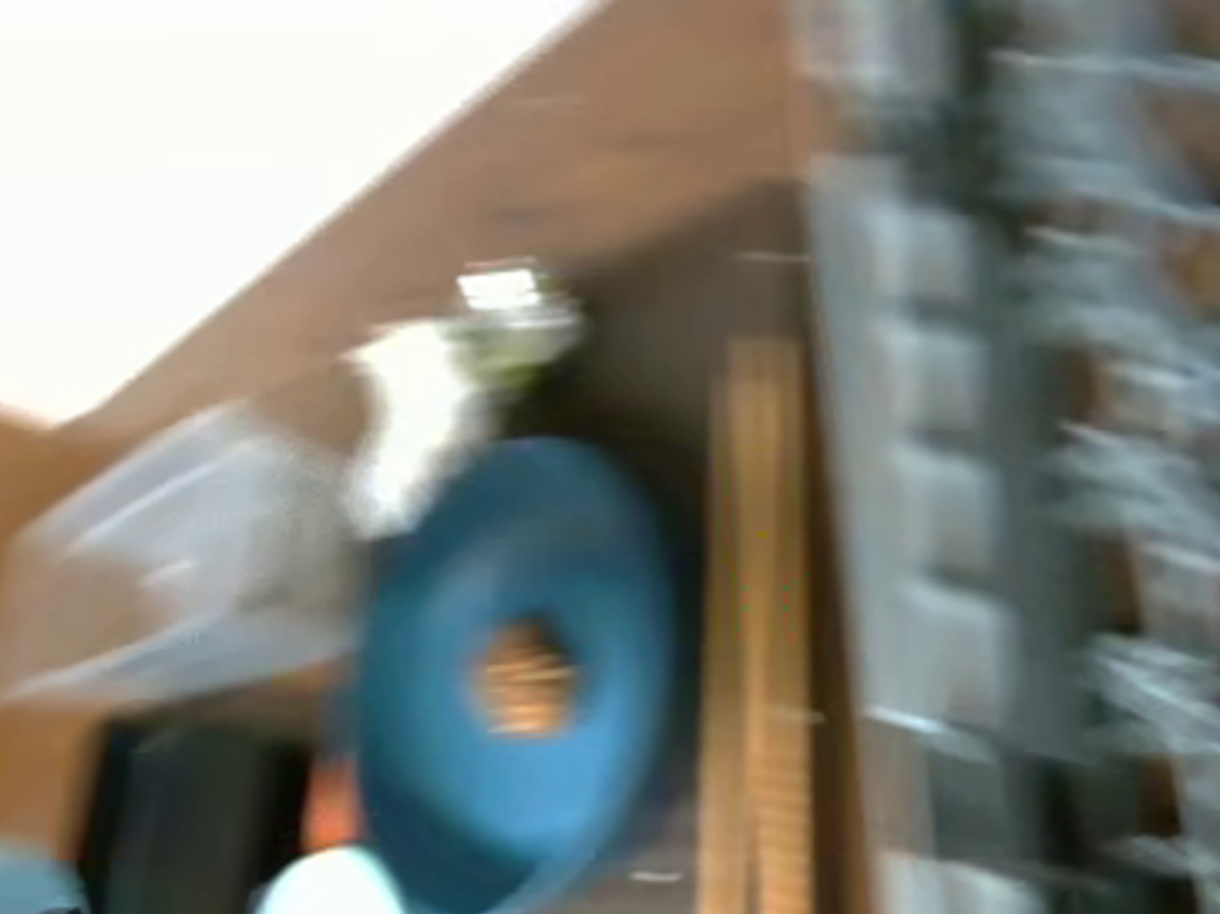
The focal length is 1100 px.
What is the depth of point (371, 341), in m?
0.694
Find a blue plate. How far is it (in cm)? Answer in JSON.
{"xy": [502, 811], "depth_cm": 48.6}
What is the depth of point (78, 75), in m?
0.671
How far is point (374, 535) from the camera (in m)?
0.630
